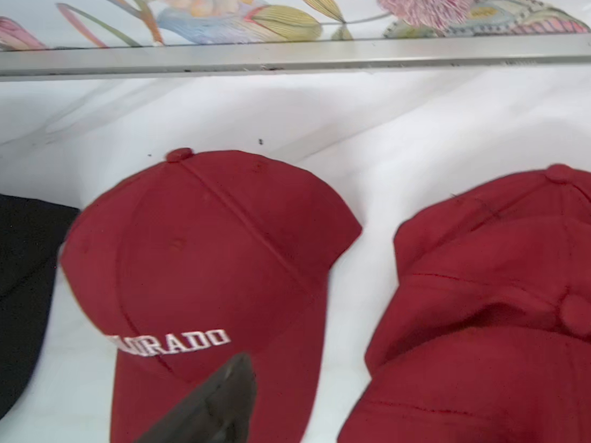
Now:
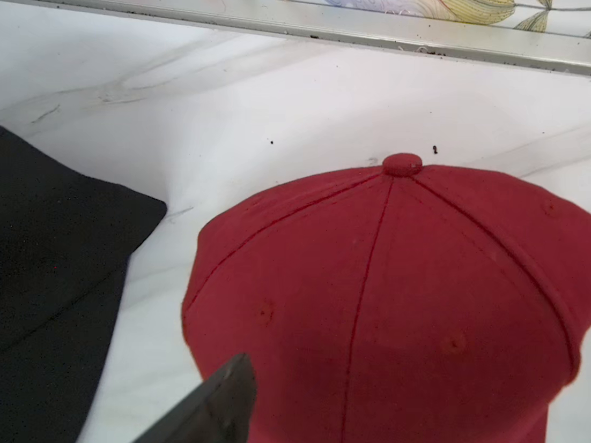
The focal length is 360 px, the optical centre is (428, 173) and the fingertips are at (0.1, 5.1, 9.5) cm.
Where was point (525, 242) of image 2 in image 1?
[232, 190]
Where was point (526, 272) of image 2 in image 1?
[228, 208]
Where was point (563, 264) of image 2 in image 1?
[259, 200]
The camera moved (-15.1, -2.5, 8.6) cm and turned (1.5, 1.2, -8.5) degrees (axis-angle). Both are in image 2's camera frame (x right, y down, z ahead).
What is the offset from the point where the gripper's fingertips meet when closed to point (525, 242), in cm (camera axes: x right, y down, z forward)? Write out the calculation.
In image 1: (232, 190)
Lens distortion: small
Without the rotation = (232, 190) rotated by (-1.5, -1.2, 8.5) degrees = (221, 170)
Disparity in x = 221 - 525 = -304 px
Pixels from centre = 221 - 428 = -207 px
Depth = (focal length * move right - pixels from centre * move ahead) / disparity = (360 * (-15.1) - (-207) * 8.6) / (-304) = (-5436 - (-1780.2)) / (-304) = -3655.8 / (-304) = 12.0 cm
Right of the camera ≈ 3.2 cm
Down from the camera ≈ 2.1 cm
From the fingertips = (right, down, depth) - fingertips = (3.2, 2.1, 12.0) - (0.1, 5.1, 9.5) = (3.1, -3.0, 2.5) cm
Between the fingers? no
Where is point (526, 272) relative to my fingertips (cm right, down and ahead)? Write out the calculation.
In image 1: (228, 208)
Lens distortion: small
Without the rotation = (228, 208) rotated by (-1.5, -1.2, 8.5) degrees = (214, 187)
Disparity in x = 214 - 526 = -312 px
Pixels from centre = 214 - 428 = -214 px
Depth = (focal length * move right - pixels from centre * move ahead) / disparity = (360 * (-15.1) - (-214) * 8.6) / (-312) = (-5436 - (-1840.4)) / (-312) = -3595.6 / (-312) = 11.5 cm
Right of the camera ≈ 3.1 cm
Down from the camera ≈ 3.0 cm
From the fingertips = (right, down, depth) - fingertips = (3.1, 3.0, 11.5) - (0.1, 5.1, 9.5) = (3.0, -2.1, 2.0) cm
Between the fingers? no
